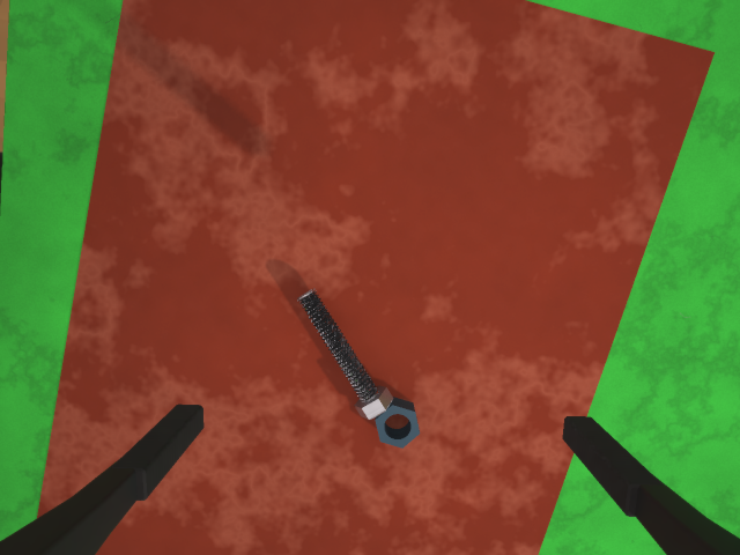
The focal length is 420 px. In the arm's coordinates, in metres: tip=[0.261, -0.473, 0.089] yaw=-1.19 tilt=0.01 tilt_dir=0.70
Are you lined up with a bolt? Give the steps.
Bolt: at (348, 361)
Spot straight below the gripper: (380, 347)
Offset right in the image ~ -0.014 m
Offset up in the image ~ -0.004 m
Image right, in the arm's axes = (cos(yaw), sin(yaw)) = (cos(-1.19), sin(-1.19)) = (0.372, -0.928)
Image up, in the arm's axes = (-sin(yaw), cos(yaw)) = (0.928, 0.372)
Move = offset right * image right + offset up * image up = -0.014 * (0.372, -0.928) + (-0.004) * (0.928, 0.372) = (-0.009, 0.012) m
Target = tip + move = (0.261, -0.473) + (-0.009, 0.012) = (0.252, -0.461) m
Distance to move = sqrt((-0.009)**2 + 0.012**2) = 0.015 m
Lined up (within 0.02 m)? 0.015 < 0.02, so yes
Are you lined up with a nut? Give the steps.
Nut: at (401, 433)
Spot straight below the gripper: (380, 347)
Offset right in the image ~ 0.012 m
Offset up in the image ~ -0.041 m
Image right, in the arm's axes = (cos(yaw), sin(yaw)) = (cos(-1.19), sin(-1.19)) = (0.372, -0.928)
Image up, in the arm's axes = (-sin(yaw), cos(yaw)) = (0.928, 0.372)
Move = offset right * image right + offset up * image up = 0.012 * (0.372, -0.928) + (-0.041) * (0.928, 0.372) = (-0.034, -0.026) m
Target = tip + move = (0.261, -0.473) + (-0.034, -0.026) = (0.227, -0.499) m
Distance to move = sqrt((-0.034)**2 + (-0.026)**2) = 0.043 m
Lined up (within 0.02 m)? 0.043 >= 0.02, so no
